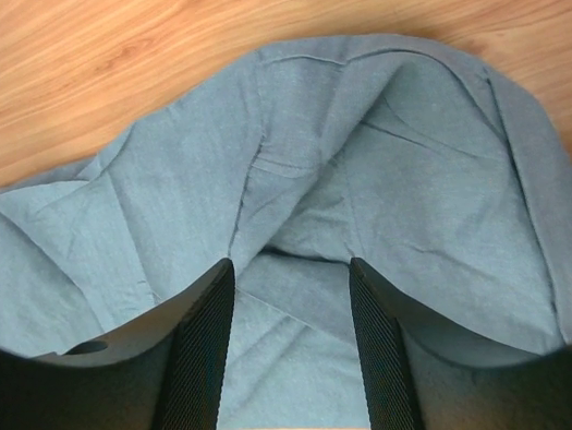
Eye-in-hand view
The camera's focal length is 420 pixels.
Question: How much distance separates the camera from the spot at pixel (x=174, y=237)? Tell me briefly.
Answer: Depth: 0.291 meters.

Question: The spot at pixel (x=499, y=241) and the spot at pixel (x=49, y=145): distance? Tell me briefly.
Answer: roughly 0.332 meters

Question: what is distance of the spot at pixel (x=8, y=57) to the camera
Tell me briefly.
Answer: Its depth is about 0.333 meters.

